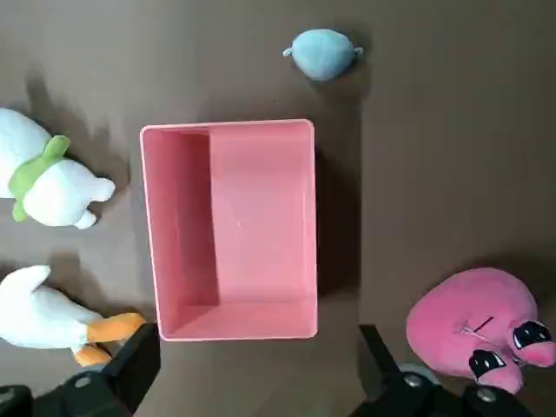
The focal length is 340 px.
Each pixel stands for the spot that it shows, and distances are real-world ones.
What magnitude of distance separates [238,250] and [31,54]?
469 millimetres

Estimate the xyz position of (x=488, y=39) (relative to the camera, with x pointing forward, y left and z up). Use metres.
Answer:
(0.527, -0.331, 0.269)

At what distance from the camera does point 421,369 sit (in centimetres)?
61.2

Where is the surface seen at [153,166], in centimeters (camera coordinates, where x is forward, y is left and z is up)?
(49.3, 18.5, 6.4)

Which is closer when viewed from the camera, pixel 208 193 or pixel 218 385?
pixel 208 193

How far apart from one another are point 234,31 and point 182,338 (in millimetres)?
489

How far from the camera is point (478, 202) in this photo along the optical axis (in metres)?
0.567

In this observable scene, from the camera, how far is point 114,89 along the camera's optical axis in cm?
55.3

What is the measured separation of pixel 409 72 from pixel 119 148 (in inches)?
19.50

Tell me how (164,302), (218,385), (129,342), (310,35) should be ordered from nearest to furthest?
1. (129,342)
2. (310,35)
3. (164,302)
4. (218,385)

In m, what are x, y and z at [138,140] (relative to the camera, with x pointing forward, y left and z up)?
(0.565, 0.237, 0.118)

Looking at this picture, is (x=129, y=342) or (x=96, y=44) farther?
(x=96, y=44)

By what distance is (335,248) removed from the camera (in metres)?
0.585

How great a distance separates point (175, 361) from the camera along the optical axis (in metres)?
0.626

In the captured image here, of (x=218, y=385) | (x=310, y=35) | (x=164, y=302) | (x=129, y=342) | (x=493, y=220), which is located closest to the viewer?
(x=129, y=342)

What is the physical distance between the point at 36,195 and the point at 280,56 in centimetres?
42.4

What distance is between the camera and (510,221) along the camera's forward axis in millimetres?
571

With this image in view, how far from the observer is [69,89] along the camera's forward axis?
1.820ft

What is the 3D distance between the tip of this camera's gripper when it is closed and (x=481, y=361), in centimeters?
41.4

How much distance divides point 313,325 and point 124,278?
348 mm

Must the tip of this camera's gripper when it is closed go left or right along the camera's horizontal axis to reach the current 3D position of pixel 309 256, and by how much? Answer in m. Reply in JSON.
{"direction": "right", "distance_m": 0.058}

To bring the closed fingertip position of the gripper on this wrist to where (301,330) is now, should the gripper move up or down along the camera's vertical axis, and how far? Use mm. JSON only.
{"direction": "down", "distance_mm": 129}

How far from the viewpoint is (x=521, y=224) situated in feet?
1.874

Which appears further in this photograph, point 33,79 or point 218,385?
point 218,385

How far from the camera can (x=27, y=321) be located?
544 mm

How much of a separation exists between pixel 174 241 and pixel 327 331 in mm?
316

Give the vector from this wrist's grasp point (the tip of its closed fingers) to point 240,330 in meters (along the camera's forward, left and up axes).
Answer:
(0.366, 0.052, -0.133)
